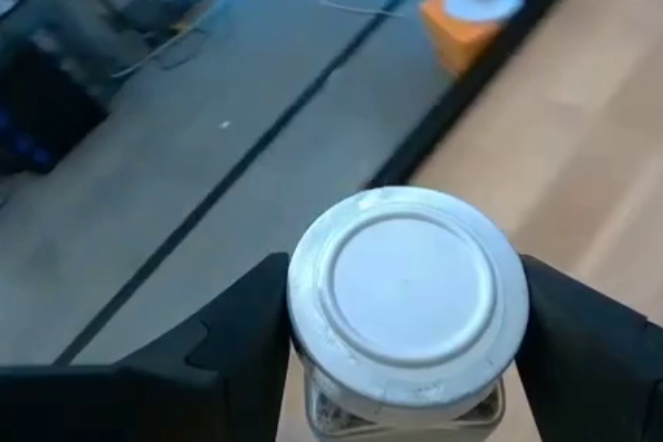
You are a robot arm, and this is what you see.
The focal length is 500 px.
Q: Ignore everything else; how wide is the white lid?
A: roughly 4.2 cm
